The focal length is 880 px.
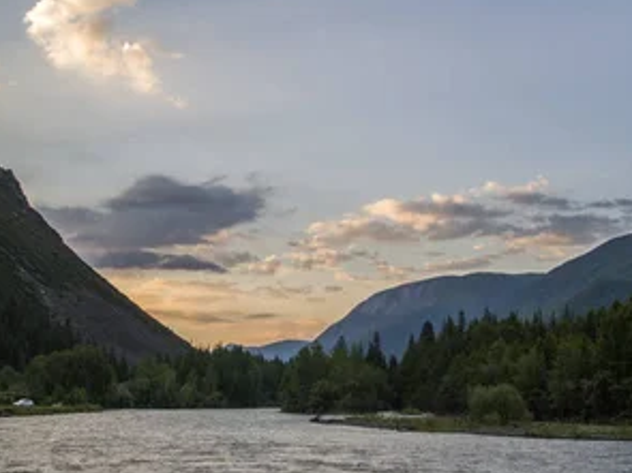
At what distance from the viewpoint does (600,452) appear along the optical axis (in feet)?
244

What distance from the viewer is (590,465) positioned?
60753 mm

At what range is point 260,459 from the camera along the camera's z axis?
6600 centimetres

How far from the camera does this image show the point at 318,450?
251 ft

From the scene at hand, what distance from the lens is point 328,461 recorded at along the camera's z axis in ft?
211

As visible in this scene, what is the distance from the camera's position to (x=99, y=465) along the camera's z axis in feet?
189
